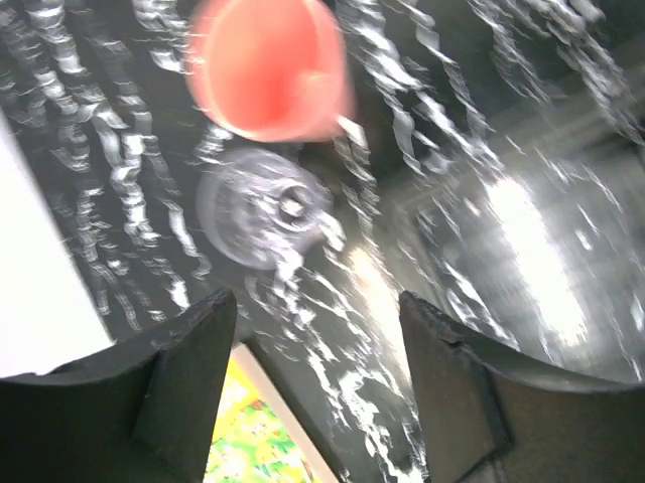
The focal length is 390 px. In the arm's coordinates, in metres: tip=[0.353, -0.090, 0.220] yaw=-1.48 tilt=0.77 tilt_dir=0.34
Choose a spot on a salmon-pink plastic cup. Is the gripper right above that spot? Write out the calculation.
Salmon-pink plastic cup: at (267, 65)
Going straight down, the gripper lands at: (376, 237)
Error right in the image ≈ -0.071 m
Error up in the image ≈ 0.127 m
Image right, in the arm's axes = (cos(yaw), sin(yaw)) = (cos(-1.48), sin(-1.48)) = (0.091, -0.996)
Image up, in the arm's axes = (-sin(yaw), cos(yaw)) = (0.996, 0.091)
Move = error right · image right + error up · image up = -0.071 · (0.091, -0.996) + 0.127 · (0.996, 0.091) = (0.120, 0.082) m
Goal = tip + move = (0.353, -0.090) + (0.120, 0.082) = (0.473, -0.008) m
Distance to move = √(0.120² + 0.082²) = 0.145 m
Lined up (within 0.02 m)? 0.145 ≥ 0.02, so no
